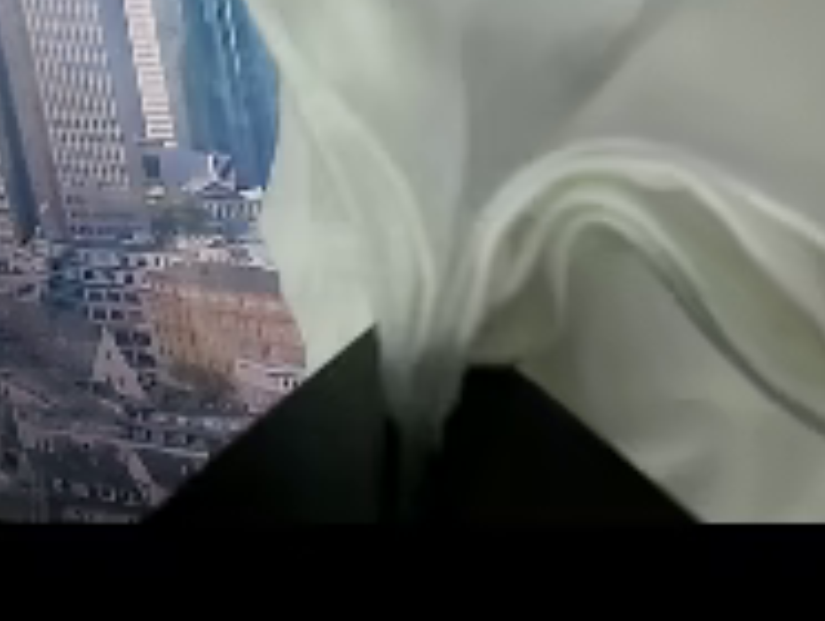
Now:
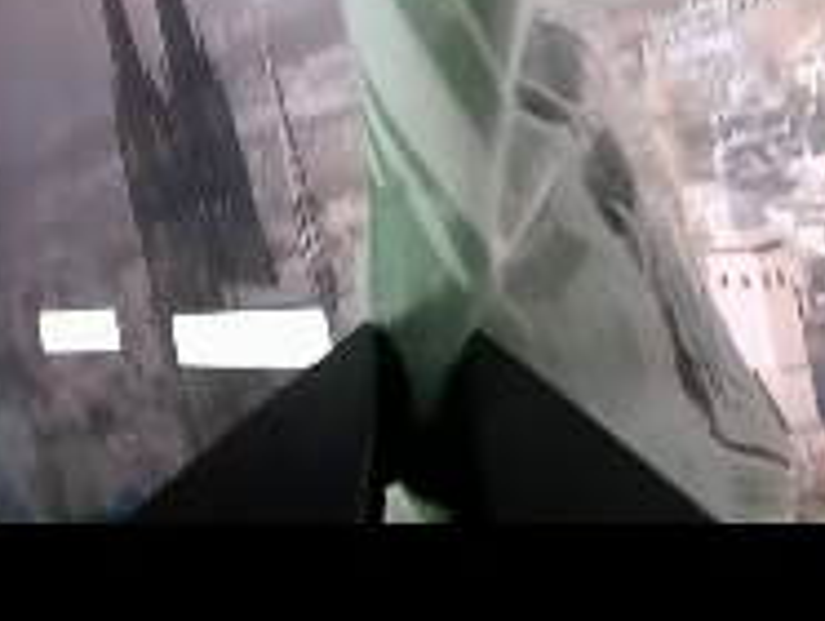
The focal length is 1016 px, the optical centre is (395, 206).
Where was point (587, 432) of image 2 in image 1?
on the gripper
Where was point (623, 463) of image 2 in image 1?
on the gripper
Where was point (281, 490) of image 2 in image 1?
on the gripper
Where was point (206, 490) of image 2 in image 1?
on the gripper
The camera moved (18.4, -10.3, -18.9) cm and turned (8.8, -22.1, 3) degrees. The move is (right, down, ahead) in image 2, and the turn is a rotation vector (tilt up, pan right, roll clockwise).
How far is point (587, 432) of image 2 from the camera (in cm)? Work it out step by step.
In image 1: it moves with the camera, so can't triangulate
Estimated depth ≈ 14.2 cm
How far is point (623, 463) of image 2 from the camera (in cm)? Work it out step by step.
In image 1: it moves with the camera, so can't triangulate
Estimated depth ≈ 13.2 cm
